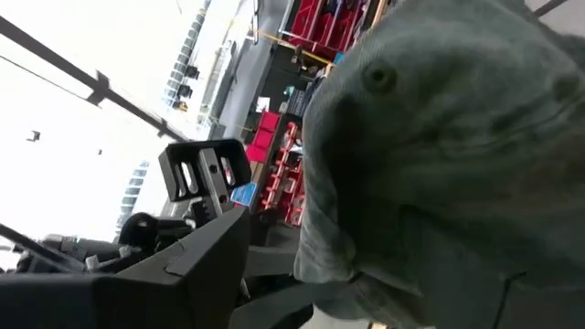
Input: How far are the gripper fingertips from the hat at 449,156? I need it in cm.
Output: 4.7 cm, roughly.
